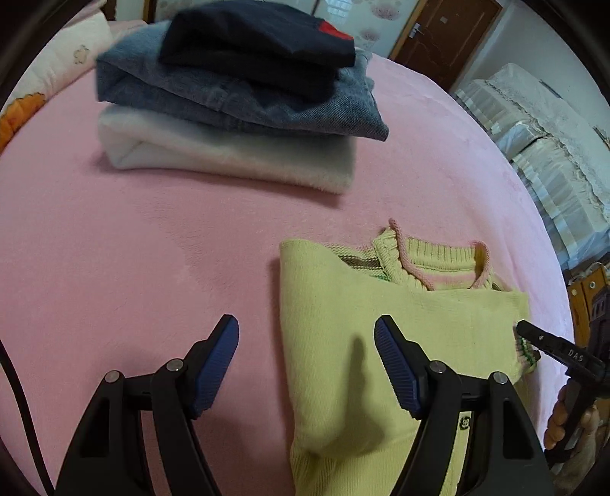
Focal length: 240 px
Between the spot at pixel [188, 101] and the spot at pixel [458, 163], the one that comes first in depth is the spot at pixel [188, 101].
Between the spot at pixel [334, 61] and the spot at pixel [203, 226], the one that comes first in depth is the spot at pixel [334, 61].
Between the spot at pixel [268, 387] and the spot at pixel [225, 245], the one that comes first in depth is the spot at pixel [268, 387].
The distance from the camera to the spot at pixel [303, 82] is 135 millimetres.
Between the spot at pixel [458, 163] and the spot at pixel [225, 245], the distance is 455 millimetres.
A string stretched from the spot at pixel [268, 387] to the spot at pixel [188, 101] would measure 215 millimetres.
